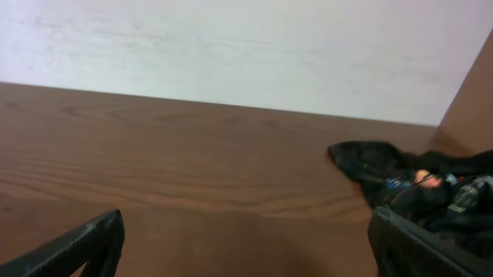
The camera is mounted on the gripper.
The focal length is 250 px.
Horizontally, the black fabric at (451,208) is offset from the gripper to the right.
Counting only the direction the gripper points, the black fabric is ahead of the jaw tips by twenty-one centimetres.
